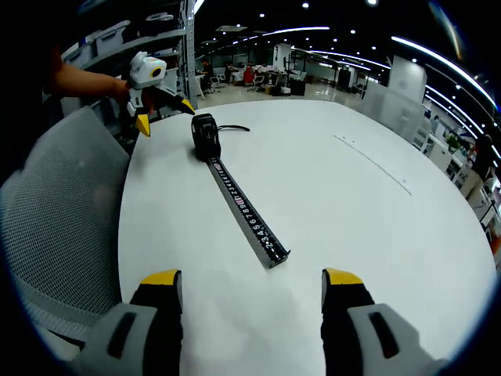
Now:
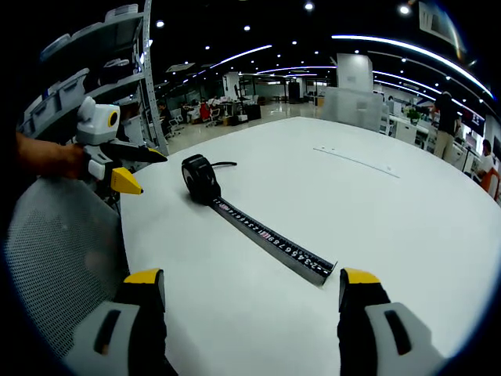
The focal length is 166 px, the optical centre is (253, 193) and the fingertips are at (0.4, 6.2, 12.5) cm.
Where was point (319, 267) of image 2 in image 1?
[273, 248]
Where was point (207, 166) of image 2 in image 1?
[211, 126]
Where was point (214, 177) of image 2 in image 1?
[217, 137]
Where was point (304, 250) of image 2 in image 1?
[267, 227]
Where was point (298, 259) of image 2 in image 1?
[257, 234]
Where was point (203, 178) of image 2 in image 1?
[204, 136]
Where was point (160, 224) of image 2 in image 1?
[158, 170]
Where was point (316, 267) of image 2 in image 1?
[270, 248]
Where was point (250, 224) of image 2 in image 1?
[231, 187]
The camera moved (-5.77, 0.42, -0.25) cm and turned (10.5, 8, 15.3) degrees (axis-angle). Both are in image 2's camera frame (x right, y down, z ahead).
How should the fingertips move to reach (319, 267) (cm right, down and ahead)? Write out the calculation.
Same point in image 1: (273, 248)
Lens distortion: too large to triangulate
Estimated depth ≈ 16.4 cm
Right of the camera ≈ 7.4 cm
Down from the camera ≈ 8.4 cm
From the fingertips = (right, down, depth) - fingertips = (7.4, 8.4, 16.4) - (0.4, 6.2, 12.5) = (7.0, 2.2, 3.9) cm
Between the fingers? no
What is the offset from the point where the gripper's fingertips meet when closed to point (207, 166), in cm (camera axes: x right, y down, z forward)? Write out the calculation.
Same point in image 1: (211, 126)
Lens distortion: too large to triangulate
Estimated depth ≈ 29.4 cm
Right of the camera ≈ -8.6 cm
Down from the camera ≈ -4.9 cm
From the fingertips = (right, down, depth) - fingertips = (-8.6, -4.9, 29.4) - (0.4, 6.2, 12.5) = (-9.0, -11.1, 16.9) cm
Between the fingers? no
